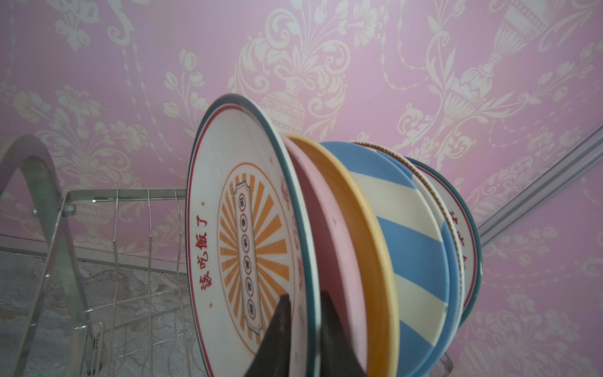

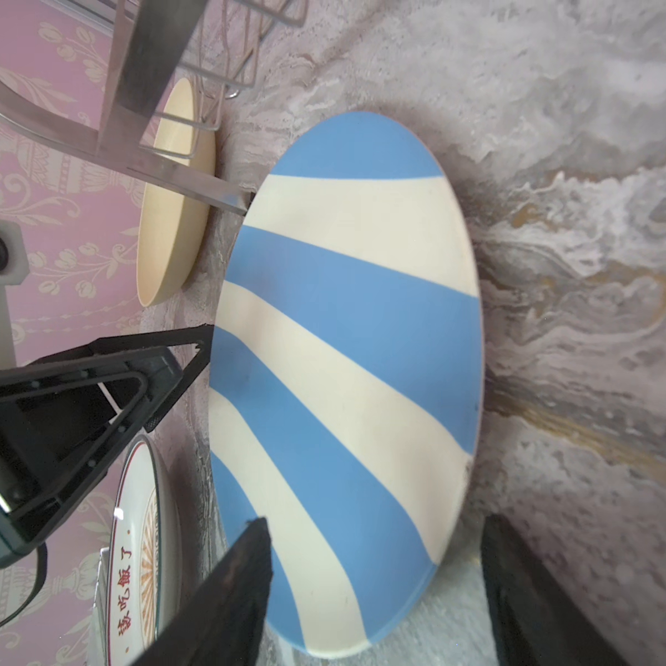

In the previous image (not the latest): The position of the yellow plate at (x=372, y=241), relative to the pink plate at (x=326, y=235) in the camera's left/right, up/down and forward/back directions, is 2.2 cm right, 0.5 cm down and 0.8 cm forward.
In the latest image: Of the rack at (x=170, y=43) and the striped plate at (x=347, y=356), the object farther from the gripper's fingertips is the rack.
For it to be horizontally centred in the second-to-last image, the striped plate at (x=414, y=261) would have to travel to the left.
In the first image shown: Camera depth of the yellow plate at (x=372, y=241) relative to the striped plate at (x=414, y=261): closer.
